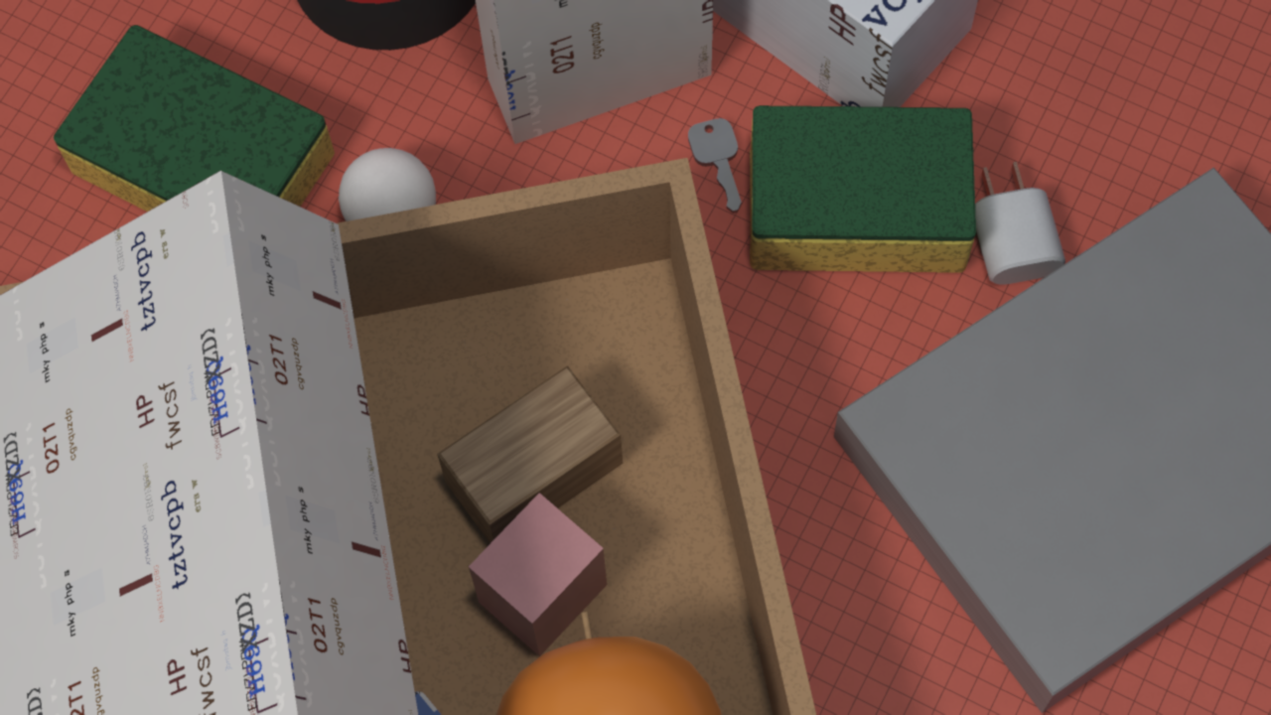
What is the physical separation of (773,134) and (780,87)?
5.7 cm

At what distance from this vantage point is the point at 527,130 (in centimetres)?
98.4

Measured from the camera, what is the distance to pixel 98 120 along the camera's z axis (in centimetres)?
96.2

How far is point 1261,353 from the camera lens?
91.8 cm

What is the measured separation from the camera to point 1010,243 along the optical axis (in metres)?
0.948

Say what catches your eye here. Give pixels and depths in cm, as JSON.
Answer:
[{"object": "box", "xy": [1091, 441], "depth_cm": 90.5}, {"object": "key", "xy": [717, 154], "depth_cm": 98.4}]

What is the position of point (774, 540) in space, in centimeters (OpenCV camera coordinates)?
(5.0, 6.6, 84.6)

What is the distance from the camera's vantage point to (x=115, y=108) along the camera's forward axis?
96.4cm

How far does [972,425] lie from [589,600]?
6.45 inches

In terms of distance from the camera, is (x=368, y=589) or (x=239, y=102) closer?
(x=368, y=589)

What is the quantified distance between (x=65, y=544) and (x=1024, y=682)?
0.363 metres

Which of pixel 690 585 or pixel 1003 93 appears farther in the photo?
pixel 1003 93

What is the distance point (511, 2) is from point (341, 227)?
0.108 metres

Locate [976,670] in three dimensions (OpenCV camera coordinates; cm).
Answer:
(13.2, 12.1, 90.3)

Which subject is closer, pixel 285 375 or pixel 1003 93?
pixel 285 375

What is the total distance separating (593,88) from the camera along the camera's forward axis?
97.2cm

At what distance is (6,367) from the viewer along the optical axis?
82.3 centimetres

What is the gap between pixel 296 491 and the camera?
75.2 centimetres
